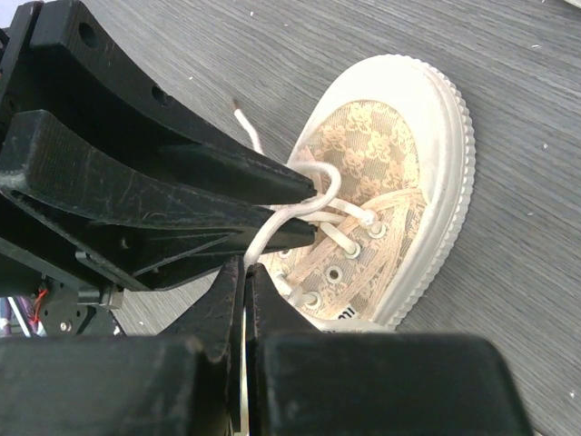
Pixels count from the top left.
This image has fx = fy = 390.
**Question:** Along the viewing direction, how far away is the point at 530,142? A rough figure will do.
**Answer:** 21 centimeters

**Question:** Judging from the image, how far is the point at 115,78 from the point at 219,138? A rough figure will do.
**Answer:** 5 centimeters

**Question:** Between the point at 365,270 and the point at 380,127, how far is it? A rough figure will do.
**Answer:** 7 centimeters

